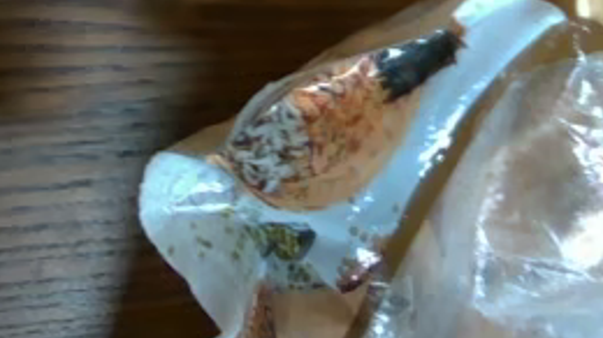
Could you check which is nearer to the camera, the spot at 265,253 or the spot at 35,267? That's the spot at 265,253.
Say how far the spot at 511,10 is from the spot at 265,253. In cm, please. My estimate is 5.0 cm.
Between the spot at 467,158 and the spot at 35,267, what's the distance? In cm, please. My estimate is 7.5 cm.
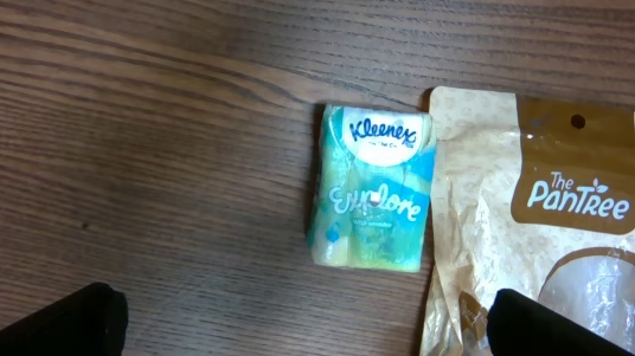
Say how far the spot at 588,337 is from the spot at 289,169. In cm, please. My estimate is 14.5 cm.
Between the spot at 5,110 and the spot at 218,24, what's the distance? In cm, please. My estimate is 11.0 cm.
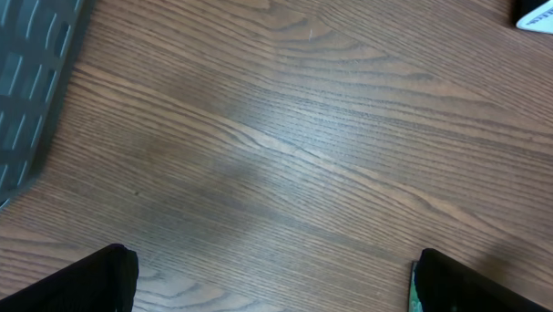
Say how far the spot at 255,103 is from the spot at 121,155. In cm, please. My estimate is 13.5 cm.
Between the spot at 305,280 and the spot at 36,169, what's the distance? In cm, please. My estimate is 27.1 cm.
